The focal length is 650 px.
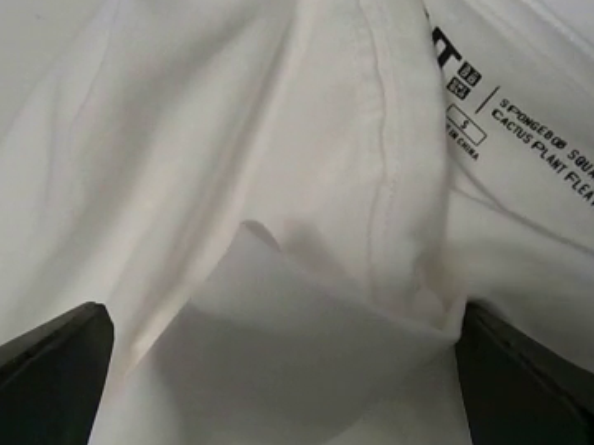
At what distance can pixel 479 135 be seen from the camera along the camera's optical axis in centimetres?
14.2

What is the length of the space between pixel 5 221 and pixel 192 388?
0.306 feet

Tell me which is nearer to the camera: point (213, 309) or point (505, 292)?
point (505, 292)

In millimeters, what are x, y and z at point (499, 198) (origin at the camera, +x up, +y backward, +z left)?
(5, -142, -45)

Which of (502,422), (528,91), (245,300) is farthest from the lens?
(245,300)

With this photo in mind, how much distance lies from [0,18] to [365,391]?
0.161 meters

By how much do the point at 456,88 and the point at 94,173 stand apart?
4.03 inches

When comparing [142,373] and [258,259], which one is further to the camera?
[142,373]

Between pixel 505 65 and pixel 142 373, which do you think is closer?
pixel 505 65

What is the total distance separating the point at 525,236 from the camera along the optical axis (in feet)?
0.450

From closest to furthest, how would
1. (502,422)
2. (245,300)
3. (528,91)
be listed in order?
1. (502,422)
2. (528,91)
3. (245,300)

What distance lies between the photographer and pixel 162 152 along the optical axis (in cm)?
17.6

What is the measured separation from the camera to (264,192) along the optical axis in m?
0.165

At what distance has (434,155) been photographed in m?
0.141

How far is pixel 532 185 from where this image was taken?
0.454 ft

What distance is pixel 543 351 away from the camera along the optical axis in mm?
111

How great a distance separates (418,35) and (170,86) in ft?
0.217

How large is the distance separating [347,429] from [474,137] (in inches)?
3.10

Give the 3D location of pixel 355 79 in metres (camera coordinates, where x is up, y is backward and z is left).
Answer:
(0.033, -0.149, -0.013)

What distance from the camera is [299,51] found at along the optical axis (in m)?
0.157

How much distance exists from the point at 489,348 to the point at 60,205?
13.0cm

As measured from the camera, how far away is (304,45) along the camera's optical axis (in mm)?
156

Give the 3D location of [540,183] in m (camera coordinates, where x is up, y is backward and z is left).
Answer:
(0.008, -0.138, -0.052)
